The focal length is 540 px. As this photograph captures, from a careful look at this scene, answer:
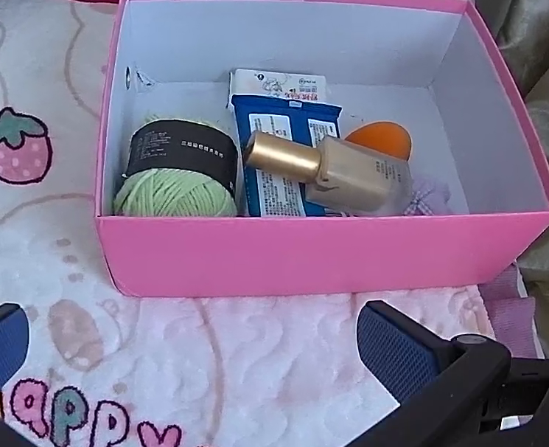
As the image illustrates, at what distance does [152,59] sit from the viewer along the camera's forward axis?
0.441 metres

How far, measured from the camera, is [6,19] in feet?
1.569

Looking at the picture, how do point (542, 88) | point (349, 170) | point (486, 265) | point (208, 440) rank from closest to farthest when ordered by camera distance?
1. point (208, 440)
2. point (349, 170)
3. point (486, 265)
4. point (542, 88)

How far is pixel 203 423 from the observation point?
324mm

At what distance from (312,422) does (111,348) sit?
0.454 feet

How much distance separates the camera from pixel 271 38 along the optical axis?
436mm

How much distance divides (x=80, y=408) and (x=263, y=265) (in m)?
0.145

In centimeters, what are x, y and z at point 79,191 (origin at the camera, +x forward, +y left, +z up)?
(40.0, 14.8, 2.4)

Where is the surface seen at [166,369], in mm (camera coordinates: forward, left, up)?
(339, 67, -94)

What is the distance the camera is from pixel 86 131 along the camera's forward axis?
43.0 cm

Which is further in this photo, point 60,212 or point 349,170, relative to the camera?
point 60,212

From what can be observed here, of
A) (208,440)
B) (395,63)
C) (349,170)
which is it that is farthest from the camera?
(395,63)

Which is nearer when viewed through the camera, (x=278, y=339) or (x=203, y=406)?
(x=203, y=406)

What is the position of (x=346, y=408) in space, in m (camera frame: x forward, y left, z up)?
(0.343, -0.049, -0.120)

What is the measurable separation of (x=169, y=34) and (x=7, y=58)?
6.67 inches

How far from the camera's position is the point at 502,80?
1.244 ft

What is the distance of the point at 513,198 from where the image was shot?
0.373m

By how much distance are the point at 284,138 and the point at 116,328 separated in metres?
0.174

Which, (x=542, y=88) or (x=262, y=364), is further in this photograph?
(x=542, y=88)

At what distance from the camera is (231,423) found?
0.326 m

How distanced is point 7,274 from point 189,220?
16.3cm

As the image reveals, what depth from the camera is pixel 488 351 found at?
9.1 centimetres

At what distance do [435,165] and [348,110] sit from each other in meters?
0.091
